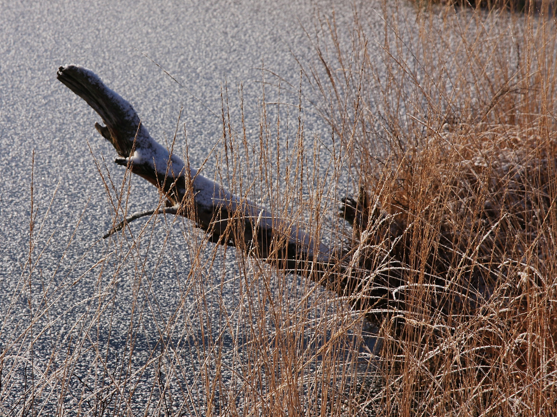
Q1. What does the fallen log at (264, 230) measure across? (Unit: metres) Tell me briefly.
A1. Somewhere near 0.14 metres.

